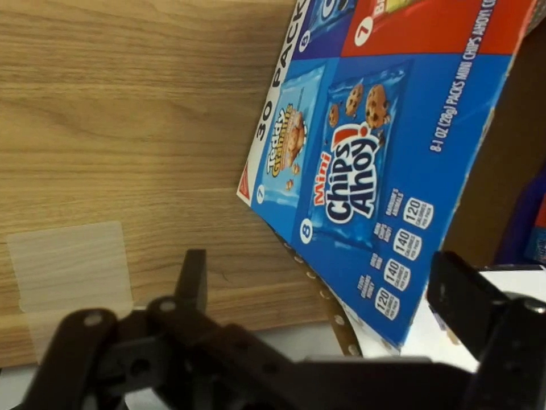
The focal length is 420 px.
range to the spot at (303, 240) (cm) = 26.0
estimated 3D distance, the spot at (303, 240) to the spot at (405, 99) (cm) = 10.4
camera depth of the spot at (272, 62) (cm) = 35.9
camera-to-spot at (300, 300) distance (cm) = 45.3
distant one of the spot at (405, 99), the spot at (207, 125) = spot at (207, 125)
range to the spot at (455, 310) (cm) = 14.7
